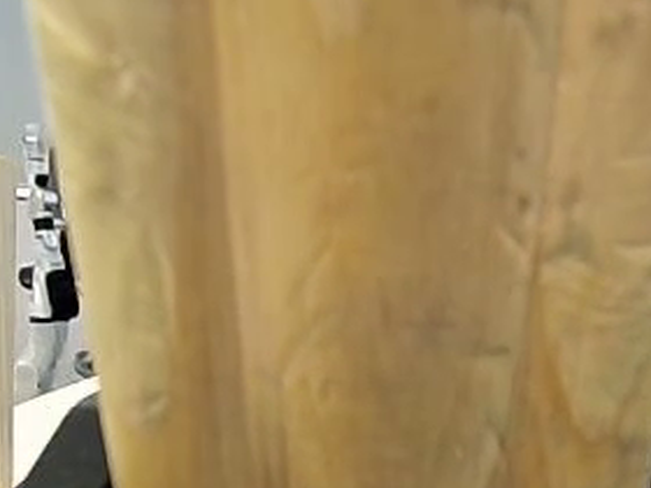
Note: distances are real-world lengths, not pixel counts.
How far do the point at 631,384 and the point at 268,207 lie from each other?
31mm

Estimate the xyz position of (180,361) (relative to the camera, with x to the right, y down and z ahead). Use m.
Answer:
(-0.011, 0.009, 0.057)

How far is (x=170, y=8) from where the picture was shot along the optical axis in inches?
2.12

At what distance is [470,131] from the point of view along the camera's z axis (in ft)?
0.168

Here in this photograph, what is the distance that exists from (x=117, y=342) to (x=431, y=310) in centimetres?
2.5

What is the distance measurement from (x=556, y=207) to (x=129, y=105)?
1.28 inches

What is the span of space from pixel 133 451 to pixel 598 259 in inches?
1.60

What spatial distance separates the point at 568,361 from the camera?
53 millimetres

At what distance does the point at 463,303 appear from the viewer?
0.053 metres

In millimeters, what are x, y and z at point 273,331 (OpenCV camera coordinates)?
(-4, 7, 55)

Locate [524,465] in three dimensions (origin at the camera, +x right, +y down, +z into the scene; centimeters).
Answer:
(1.6, 1.8, 5.4)

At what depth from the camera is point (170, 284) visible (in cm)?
5.6

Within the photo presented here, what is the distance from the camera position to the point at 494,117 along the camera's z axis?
51 mm

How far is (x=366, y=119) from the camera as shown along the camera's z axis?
52 millimetres

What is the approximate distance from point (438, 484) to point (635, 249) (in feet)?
0.080

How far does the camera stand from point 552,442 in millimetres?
54

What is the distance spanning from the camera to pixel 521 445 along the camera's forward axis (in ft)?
0.178
